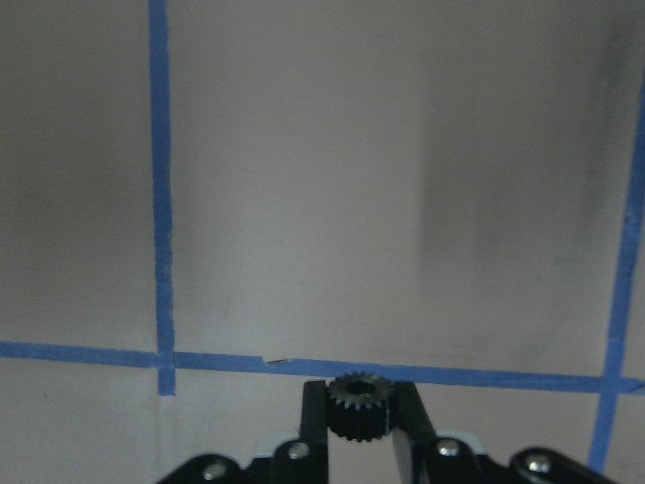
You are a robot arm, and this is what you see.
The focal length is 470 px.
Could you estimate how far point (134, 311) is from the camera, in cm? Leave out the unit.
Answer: 26.0
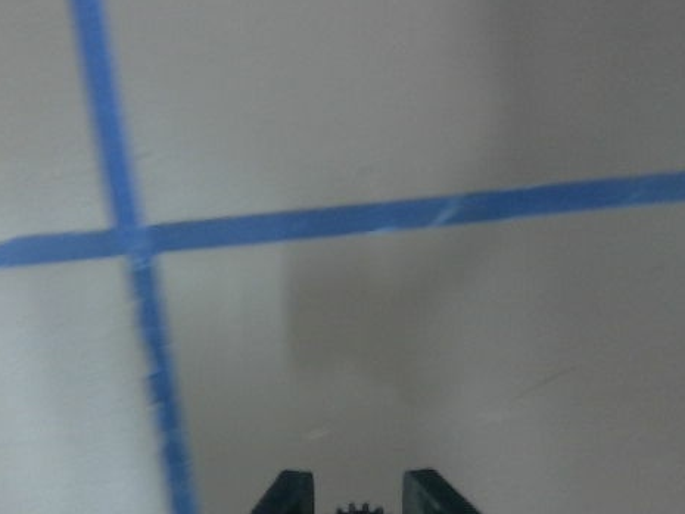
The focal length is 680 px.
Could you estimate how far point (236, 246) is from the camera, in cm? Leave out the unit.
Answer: 22.4
